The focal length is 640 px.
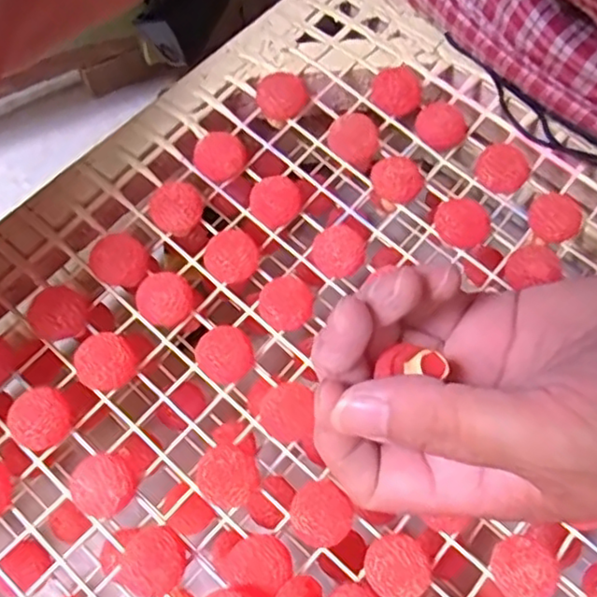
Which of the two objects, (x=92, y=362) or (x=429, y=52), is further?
(x=429, y=52)

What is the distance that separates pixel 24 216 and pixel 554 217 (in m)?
0.219

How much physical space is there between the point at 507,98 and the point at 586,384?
175 mm

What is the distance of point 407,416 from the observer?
173 mm

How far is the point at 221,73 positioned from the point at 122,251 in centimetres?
10.5

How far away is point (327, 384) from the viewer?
19.1 cm

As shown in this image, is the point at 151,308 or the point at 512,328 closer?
the point at 512,328

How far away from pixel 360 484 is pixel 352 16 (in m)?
0.234

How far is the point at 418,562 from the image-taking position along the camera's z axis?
211 mm

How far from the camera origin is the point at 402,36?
314 mm

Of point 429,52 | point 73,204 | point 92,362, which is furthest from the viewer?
point 429,52

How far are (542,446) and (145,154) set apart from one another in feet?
0.671

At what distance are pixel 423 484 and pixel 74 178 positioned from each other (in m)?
0.191

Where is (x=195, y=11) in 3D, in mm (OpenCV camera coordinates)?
(-53, -148, 339)

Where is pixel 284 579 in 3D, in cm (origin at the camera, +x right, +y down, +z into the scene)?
(-0.5, 9.3, 20.7)

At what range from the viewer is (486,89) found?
305mm

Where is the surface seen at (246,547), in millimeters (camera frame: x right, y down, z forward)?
(-18, 85, 214)

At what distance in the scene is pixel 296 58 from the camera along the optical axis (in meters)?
0.307

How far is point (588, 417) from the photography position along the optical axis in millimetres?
158

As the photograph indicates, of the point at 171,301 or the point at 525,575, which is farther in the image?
the point at 171,301

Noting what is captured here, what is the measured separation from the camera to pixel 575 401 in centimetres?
16.1

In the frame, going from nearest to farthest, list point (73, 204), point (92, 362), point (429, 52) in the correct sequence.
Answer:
point (92, 362) → point (73, 204) → point (429, 52)

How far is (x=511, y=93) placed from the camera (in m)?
0.295
